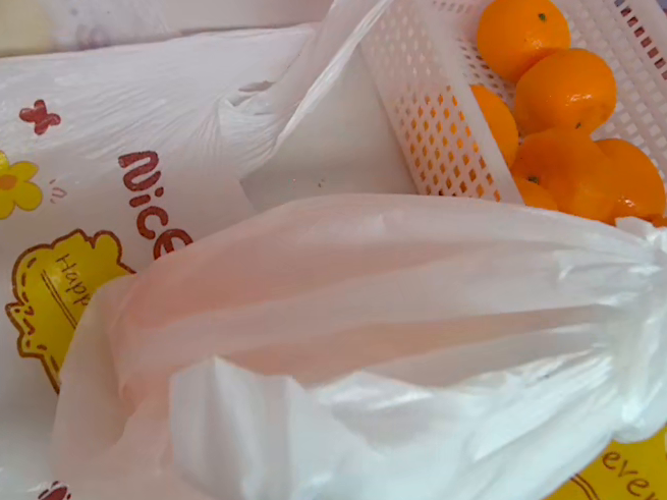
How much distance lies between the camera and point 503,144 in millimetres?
472

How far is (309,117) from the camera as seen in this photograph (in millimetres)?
475

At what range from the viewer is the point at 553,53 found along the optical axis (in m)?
0.548

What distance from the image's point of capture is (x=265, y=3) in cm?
51.0

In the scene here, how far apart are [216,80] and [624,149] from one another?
1.016 feet

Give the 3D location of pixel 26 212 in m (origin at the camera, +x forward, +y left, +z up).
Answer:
(0.342, 0.160, 0.019)

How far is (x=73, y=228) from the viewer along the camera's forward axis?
1.151 ft

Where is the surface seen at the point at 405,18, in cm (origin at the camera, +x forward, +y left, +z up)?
(43.9, -4.6, 14.3)

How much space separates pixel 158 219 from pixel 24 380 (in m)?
0.106

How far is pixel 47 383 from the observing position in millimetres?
315

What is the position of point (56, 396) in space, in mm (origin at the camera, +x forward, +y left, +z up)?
(314, 128, -61)

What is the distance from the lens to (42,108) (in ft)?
1.206

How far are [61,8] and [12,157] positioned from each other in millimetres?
117

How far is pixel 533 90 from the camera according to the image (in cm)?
54.5

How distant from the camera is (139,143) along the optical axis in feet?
1.277
